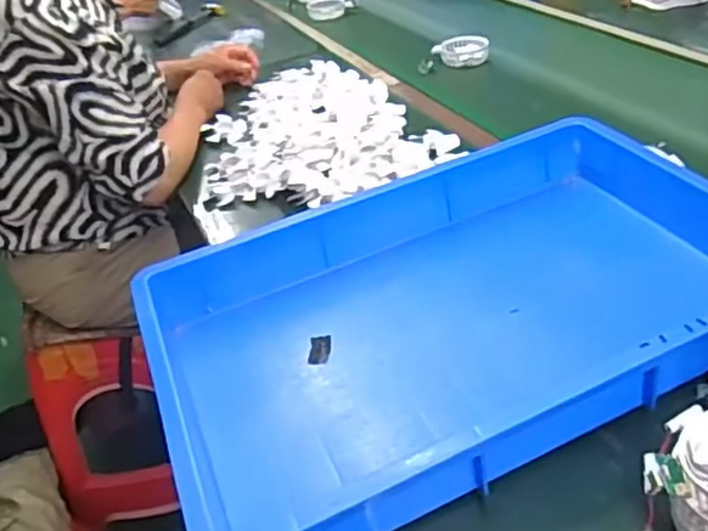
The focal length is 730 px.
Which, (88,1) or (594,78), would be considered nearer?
(88,1)

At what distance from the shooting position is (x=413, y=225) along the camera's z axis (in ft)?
2.736

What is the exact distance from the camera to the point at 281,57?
4.459ft

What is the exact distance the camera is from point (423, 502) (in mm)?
556

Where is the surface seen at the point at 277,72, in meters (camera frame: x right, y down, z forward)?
(-0.136, -0.347, 1.292)

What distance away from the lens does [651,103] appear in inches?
41.47

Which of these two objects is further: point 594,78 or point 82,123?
point 594,78

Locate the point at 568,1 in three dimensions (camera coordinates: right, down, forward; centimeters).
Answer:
(55.9, -68.7, 182.9)

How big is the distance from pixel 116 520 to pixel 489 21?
112.7cm

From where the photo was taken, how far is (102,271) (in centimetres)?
111.5

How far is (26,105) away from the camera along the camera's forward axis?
3.147 feet

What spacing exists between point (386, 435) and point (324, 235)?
258mm

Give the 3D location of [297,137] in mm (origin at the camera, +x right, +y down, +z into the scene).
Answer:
(-81, -185, 1046)

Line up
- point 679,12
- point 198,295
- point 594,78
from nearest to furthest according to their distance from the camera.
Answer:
point 198,295 < point 594,78 < point 679,12

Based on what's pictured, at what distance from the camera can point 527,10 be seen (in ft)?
4.580

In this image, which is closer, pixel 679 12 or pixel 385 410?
pixel 385 410

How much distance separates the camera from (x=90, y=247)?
1093 mm

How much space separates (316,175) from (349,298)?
240 mm

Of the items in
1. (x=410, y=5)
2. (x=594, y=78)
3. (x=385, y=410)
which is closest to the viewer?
(x=385, y=410)

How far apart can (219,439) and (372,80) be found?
68.2 centimetres

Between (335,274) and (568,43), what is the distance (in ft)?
2.246

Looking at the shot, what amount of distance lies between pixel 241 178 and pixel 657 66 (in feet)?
2.135

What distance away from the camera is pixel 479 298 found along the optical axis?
28.46 inches
